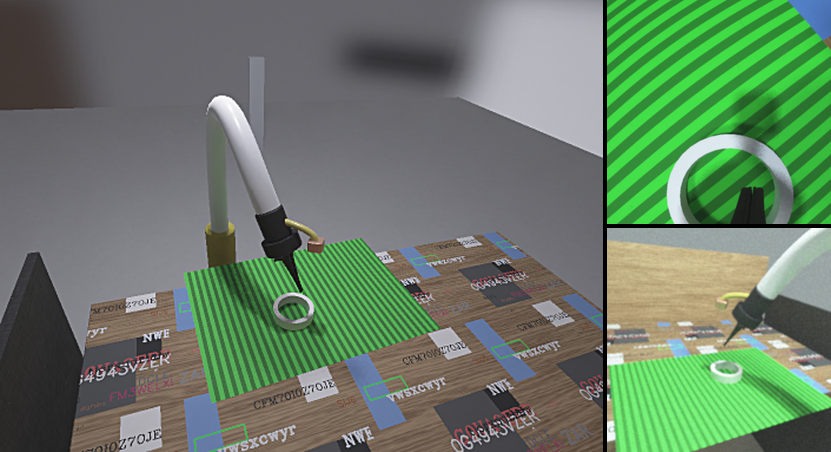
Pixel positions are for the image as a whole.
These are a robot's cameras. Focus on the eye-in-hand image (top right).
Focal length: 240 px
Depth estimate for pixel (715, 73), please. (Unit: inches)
About 8.3 inches from the camera.
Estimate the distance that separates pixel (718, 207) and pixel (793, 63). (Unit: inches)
About 5.7 inches, straight-line.
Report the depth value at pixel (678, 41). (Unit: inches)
8.6 inches, roughly.
